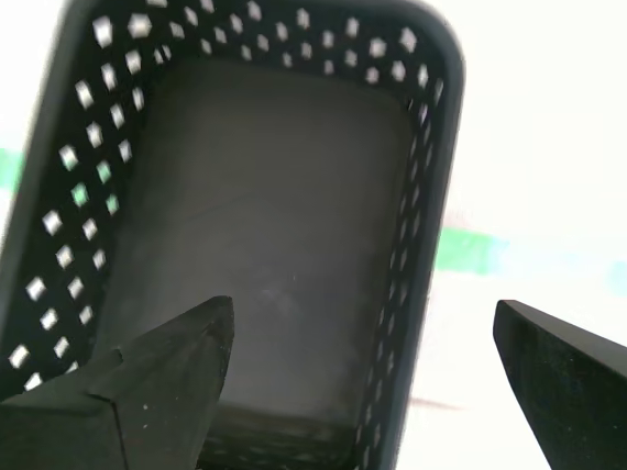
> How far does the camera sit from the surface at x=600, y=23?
Measured from the camera, the surface at x=600, y=23 is 188 millimetres away.
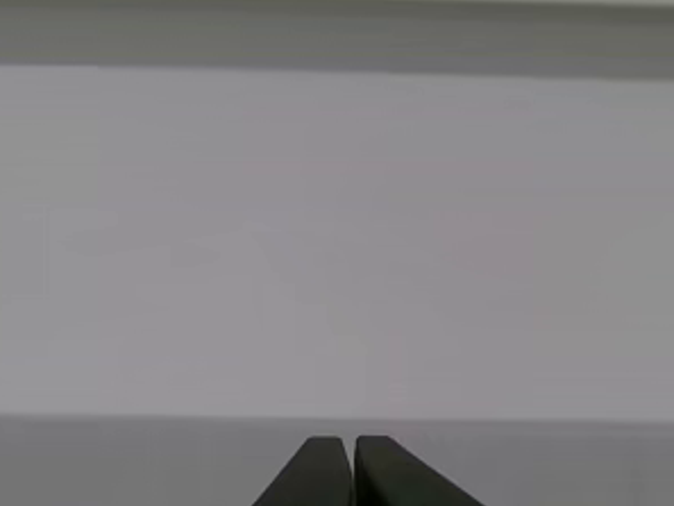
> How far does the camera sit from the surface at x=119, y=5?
Measured from the camera, the surface at x=119, y=5 is 469 millimetres away.
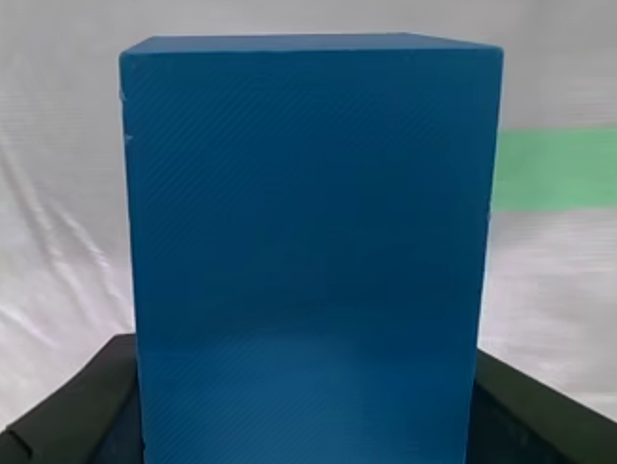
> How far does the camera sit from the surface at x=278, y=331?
Measured from the camera, the surface at x=278, y=331 is 84 millimetres away.
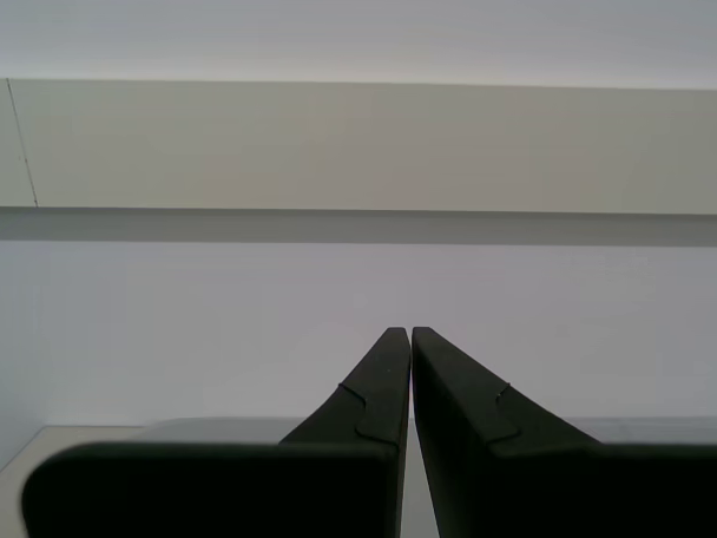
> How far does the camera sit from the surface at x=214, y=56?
Measured from the camera, the surface at x=214, y=56 is 436 millimetres away.
